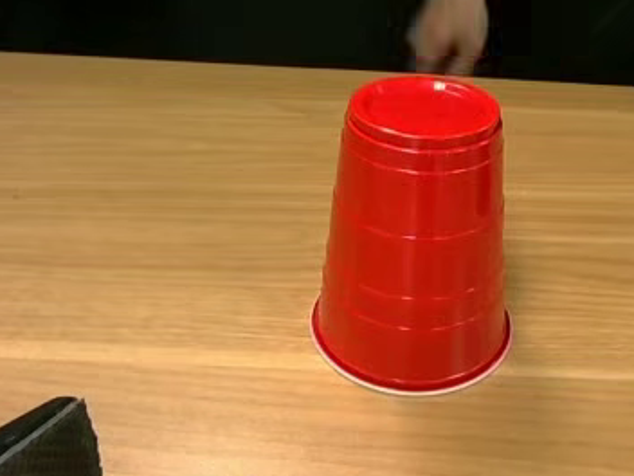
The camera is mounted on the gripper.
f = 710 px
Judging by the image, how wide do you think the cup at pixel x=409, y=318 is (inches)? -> About 2.8 in, judging by the image.
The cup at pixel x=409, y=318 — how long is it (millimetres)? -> Best guess, 134 mm.
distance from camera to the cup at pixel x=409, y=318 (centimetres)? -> 28.5 cm from the camera.
